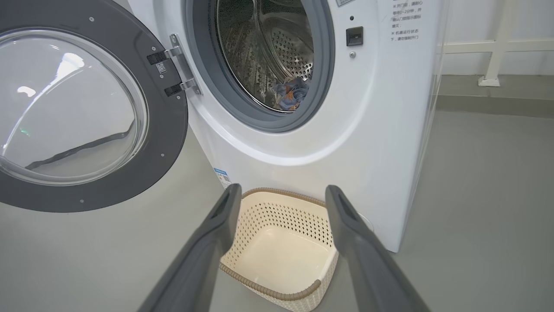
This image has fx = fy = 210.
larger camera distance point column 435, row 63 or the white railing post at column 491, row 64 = white railing post at column 491, row 64
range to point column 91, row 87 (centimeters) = 38.4
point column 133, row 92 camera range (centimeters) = 43.3
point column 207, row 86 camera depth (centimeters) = 49.6
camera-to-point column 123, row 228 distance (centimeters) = 76.2
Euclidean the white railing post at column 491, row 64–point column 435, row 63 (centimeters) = 82.8
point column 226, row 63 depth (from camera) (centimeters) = 51.5
